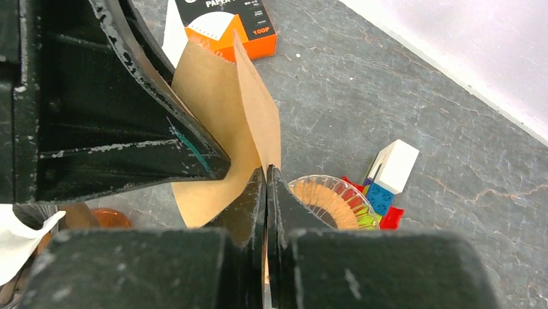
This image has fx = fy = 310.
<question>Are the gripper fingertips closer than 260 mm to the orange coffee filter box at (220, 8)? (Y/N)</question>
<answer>N</answer>
